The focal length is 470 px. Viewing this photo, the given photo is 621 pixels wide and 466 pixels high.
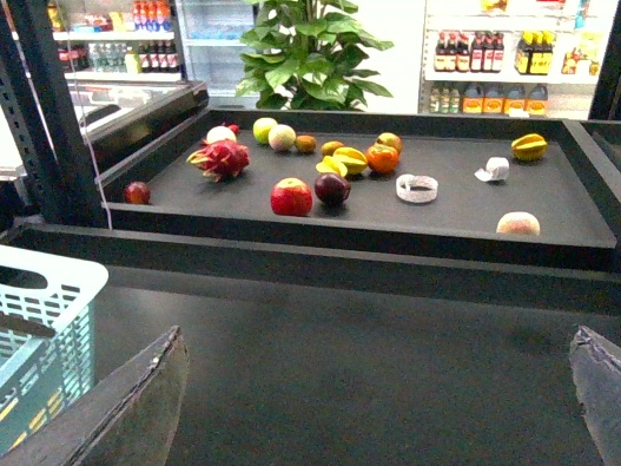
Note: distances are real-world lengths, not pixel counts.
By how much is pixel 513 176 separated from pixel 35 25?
43.99 inches

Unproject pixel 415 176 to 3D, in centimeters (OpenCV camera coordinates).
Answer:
(28.7, -15.4, 127.0)

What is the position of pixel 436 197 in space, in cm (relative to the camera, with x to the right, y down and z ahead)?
(31.3, -8.8, 115.2)

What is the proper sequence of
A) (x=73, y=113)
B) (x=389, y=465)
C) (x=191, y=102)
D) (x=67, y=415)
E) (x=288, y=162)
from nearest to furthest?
(x=67, y=415)
(x=389, y=465)
(x=73, y=113)
(x=288, y=162)
(x=191, y=102)

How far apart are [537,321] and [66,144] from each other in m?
0.90

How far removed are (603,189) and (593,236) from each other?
6.49 inches

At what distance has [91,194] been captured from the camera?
38.00 inches

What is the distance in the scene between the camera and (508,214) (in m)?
0.97

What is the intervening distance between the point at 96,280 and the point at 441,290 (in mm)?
542

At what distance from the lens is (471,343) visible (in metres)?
0.71

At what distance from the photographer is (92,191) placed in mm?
965

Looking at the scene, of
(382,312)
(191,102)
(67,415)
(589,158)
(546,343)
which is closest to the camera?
(67,415)

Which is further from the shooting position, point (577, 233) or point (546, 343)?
point (577, 233)

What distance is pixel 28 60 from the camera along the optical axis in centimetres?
82.7

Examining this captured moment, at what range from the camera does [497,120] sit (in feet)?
4.85

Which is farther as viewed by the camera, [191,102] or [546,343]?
[191,102]

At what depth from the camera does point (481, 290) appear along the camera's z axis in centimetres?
78.7

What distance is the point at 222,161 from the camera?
4.104 feet

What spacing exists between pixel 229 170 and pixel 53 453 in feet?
4.06

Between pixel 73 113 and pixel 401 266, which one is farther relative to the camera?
pixel 73 113

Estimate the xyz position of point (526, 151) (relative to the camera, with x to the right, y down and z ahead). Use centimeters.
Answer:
(62.0, -23.4, 131.7)

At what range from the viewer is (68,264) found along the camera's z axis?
56.0 cm

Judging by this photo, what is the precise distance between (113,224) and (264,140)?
2.037ft
